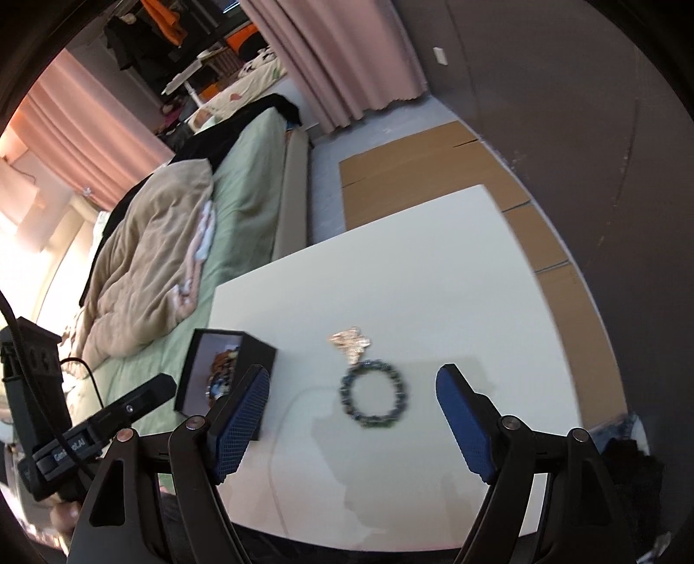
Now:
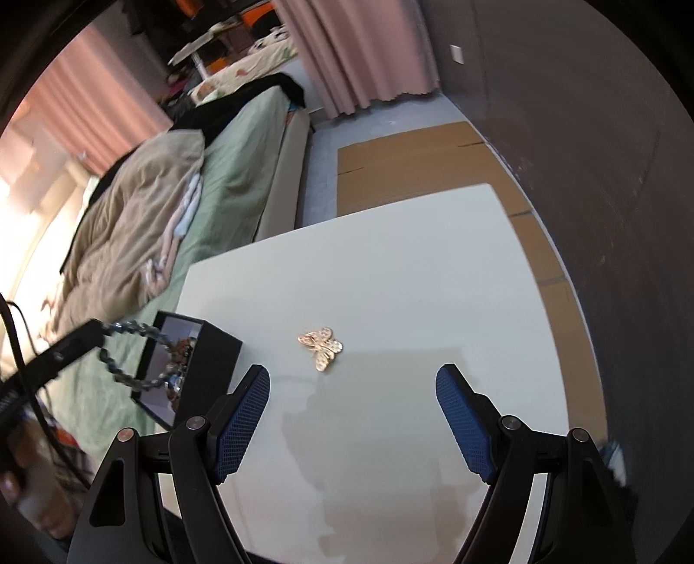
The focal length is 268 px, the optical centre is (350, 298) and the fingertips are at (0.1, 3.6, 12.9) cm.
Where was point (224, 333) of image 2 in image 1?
[260, 342]
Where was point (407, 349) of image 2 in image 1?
[427, 342]
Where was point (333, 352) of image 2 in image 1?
[363, 347]
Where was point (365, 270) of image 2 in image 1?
[381, 276]
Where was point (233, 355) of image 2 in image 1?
[270, 361]
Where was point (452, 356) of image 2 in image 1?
[466, 348]
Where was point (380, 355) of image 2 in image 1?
[403, 347]
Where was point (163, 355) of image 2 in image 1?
[203, 368]
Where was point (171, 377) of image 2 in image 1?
[212, 387]
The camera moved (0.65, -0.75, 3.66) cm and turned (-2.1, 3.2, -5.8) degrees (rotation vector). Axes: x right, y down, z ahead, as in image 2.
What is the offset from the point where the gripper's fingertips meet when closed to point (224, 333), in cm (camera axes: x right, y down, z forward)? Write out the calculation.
In image 1: (260, 342)
Lens distortion: too large to triangulate
Depth by eye ~ 24.3 cm
Right of the camera ~ -12.5 cm
Down from the camera ~ 3.5 cm
Offset = (right, down, depth) - fingertips = (-12.5, 3.5, 24.3) - (0.1, 3.6, 12.9) = (-12.6, -0.1, 11.4) cm
Between the fingers? no
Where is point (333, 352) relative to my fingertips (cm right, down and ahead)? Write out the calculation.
In image 1: (363, 347)
Lens distortion: small
Corrected for the turn = (363, 347) rotated by (2.1, -3.2, 5.8) degrees = (344, 337)
Shift in y = 337 - 352 = -15 px
Pixels from centre = 337 - 298 = 39 px
Depth = (focal length * move down - pixels from centre * move ahead) / shift = (268 * (-0.75) - 39 * 3.66) / (-15) = (-201 - 142.74) / (-15) = -343.74 / (-15) = 22.9 cm
Right of the camera = (x - centre x) * depth / focal length = (333 - 350) * 22.9 / 268 = -1.5 cm
Down from the camera = (y - centre y) * depth / focal length = (352 - 298) * 22.9 / 268 = 4.6 cm
Offset = (right, down, depth) - fingertips = (-1.5, 4.6, 22.9) - (0.1, 3.6, 12.9) = (-1.6, 1.0, 10.0) cm
Between the fingers? no
